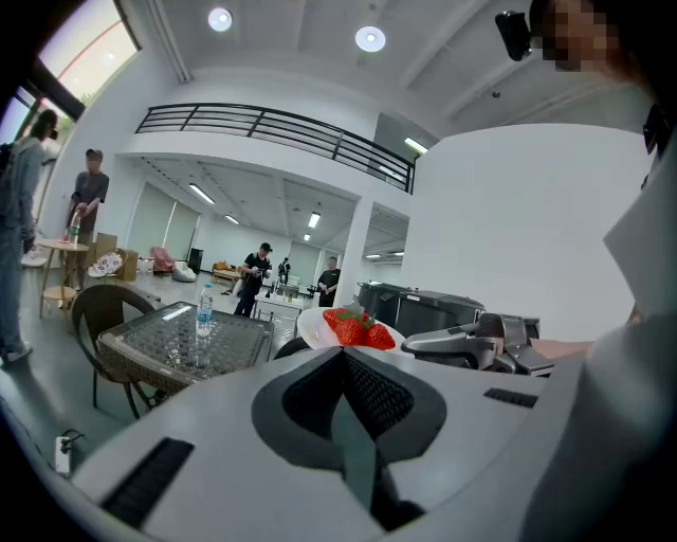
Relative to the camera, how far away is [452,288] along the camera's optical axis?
63.15 inches

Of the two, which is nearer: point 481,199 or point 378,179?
point 481,199

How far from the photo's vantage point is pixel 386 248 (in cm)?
515.4

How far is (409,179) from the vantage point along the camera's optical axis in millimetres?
2729

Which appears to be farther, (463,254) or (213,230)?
(213,230)

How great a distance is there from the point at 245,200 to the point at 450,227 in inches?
186.24

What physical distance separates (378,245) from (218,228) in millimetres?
5798

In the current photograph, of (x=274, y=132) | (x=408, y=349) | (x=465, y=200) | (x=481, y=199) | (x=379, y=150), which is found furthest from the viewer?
(x=379, y=150)

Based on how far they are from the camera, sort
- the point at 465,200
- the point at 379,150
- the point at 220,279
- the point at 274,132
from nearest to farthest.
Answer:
the point at 465,200
the point at 274,132
the point at 379,150
the point at 220,279

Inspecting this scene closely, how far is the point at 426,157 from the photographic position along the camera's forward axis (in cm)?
231.0

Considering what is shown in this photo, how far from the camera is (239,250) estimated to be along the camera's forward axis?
17.349 feet

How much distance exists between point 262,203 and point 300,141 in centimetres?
233.8

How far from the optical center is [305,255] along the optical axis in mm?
5871

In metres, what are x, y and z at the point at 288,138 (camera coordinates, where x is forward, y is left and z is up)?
(2.095, 0.837, 2.143)

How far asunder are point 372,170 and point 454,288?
239.5cm

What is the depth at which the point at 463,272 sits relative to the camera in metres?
1.50

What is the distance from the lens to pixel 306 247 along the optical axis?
19.246ft

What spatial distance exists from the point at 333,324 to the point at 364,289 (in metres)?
1.70

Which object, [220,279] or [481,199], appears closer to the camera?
[481,199]

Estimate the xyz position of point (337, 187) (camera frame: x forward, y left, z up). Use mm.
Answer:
(2182, 28, 1200)

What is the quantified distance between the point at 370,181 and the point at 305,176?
1008 mm

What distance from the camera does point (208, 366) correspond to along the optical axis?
0.39 m

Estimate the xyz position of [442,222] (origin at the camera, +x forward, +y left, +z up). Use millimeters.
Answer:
(1889, -1381, 634)
